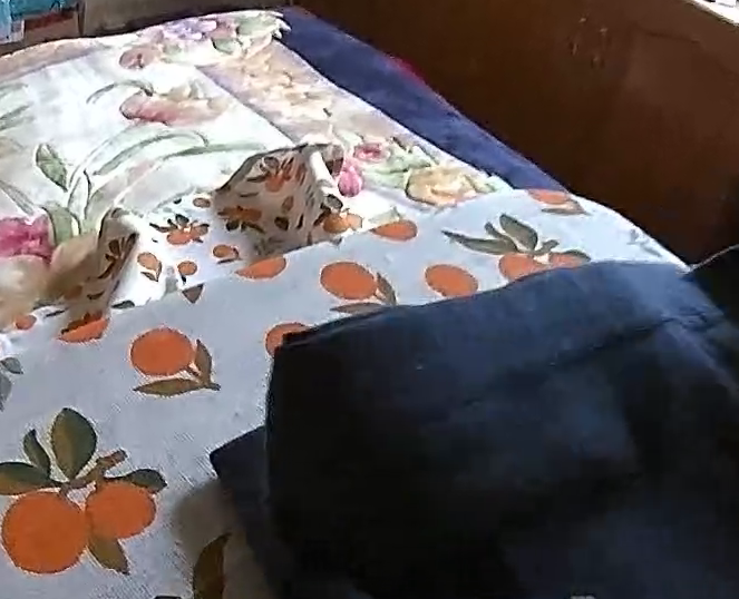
Guess how far the wooden cabinet located at x=558, y=40 is from the lens. (Unit: inches) Roughly is fine. Answer: 53in.
What's the range from the camera to point x=49, y=385, in inches? Roughly is fine. Answer: 8in.
Point x=224, y=376 is it farther from camera than point x=517, y=149? (Y/N) Answer: N.
At which pixel can you see a dark navy garment, and how far away, in inches? Answer: x=614, y=474, 6in
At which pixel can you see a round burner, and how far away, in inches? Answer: Not in the image.
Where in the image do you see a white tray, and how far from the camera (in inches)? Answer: No white tray in this image.
